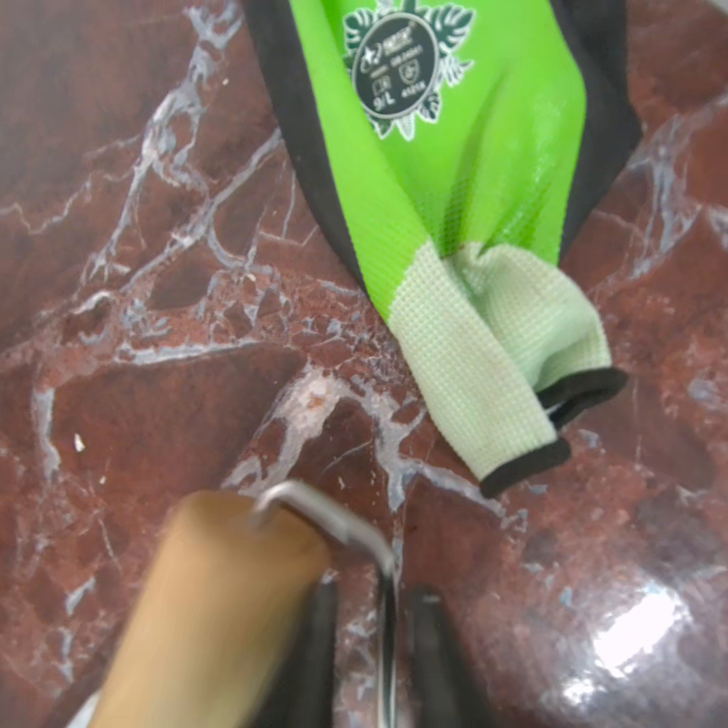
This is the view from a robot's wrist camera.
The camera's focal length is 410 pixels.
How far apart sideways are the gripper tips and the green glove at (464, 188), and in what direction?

Right 26 millimetres.

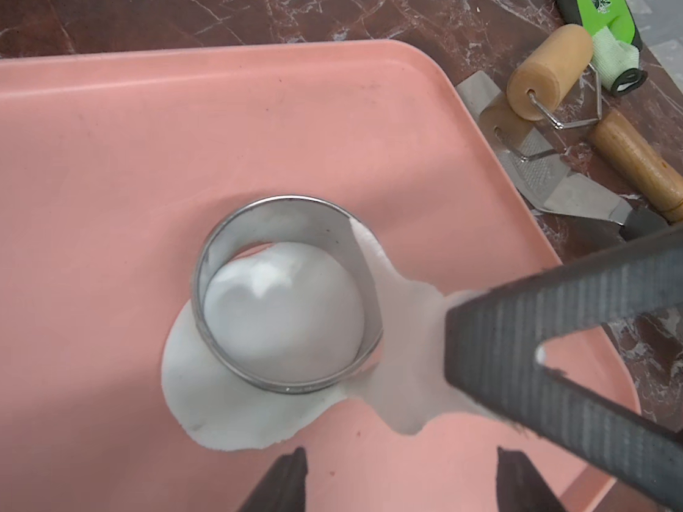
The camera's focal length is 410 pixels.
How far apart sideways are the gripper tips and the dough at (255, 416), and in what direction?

Left 55 millimetres.

